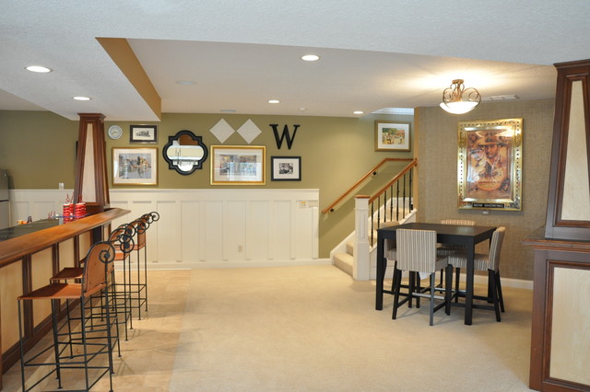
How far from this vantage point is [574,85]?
323 centimetres

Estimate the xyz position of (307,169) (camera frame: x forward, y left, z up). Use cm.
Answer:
(795, -21, 43)

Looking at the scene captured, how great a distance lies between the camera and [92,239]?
5617 millimetres

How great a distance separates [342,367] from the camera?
3.65m

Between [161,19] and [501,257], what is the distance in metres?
5.52

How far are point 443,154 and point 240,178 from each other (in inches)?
125

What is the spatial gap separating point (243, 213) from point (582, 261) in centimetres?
536

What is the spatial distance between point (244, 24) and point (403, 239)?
2.82 meters

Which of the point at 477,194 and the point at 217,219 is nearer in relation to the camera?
the point at 477,194

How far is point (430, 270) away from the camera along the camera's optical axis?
4.58m

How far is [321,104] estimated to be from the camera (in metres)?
6.73

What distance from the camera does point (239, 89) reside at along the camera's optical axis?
18.7 ft

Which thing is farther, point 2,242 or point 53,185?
point 53,185

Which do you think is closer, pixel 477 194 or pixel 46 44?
pixel 46 44

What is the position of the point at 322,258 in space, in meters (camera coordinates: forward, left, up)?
(8.05, -0.46, -1.04)

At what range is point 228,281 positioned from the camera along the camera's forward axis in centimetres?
670

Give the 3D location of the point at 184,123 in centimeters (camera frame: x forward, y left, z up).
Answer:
(759, 174, 114)

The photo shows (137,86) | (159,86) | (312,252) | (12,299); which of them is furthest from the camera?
(312,252)

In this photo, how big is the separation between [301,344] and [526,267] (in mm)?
3700

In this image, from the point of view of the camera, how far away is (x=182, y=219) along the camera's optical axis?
7605mm

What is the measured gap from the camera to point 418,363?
12.2 ft

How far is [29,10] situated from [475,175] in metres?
5.62

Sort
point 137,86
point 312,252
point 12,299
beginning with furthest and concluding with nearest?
point 312,252 → point 137,86 → point 12,299
